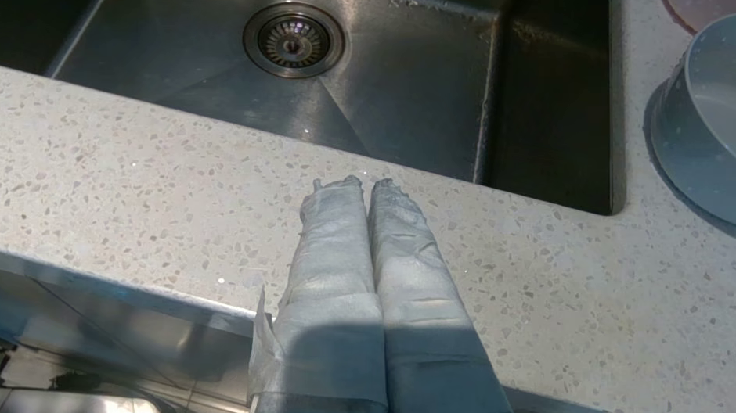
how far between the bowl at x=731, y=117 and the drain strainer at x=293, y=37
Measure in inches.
approx. 18 in
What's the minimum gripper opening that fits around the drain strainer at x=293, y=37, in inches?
approx. 5 in
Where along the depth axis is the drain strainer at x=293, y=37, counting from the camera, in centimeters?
approx. 62 cm
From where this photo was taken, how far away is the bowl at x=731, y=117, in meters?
approx. 0.30 m
